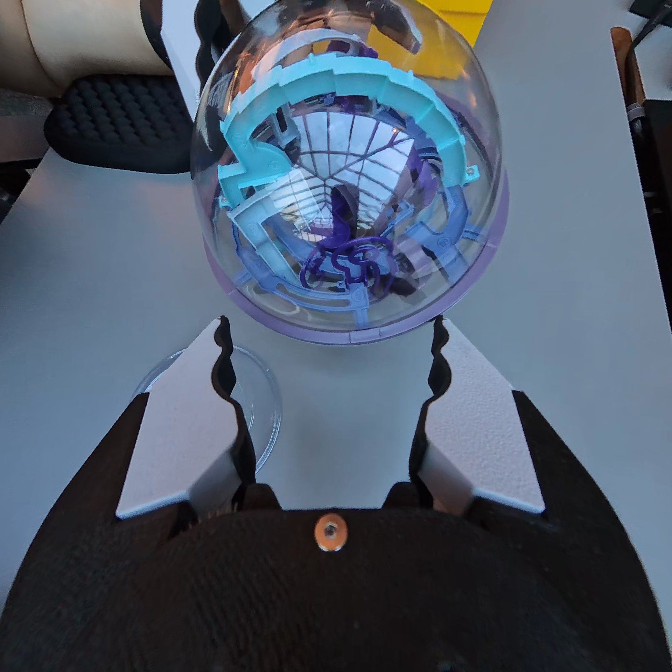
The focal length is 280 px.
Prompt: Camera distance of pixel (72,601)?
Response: Approximately 0.045m.

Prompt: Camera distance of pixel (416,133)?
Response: Approximately 0.093m.

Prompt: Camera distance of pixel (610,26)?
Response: Approximately 0.320m.

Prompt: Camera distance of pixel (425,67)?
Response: Approximately 0.093m.

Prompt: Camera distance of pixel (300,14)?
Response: Approximately 0.097m.

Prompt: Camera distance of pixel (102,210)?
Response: Approximately 0.268m.

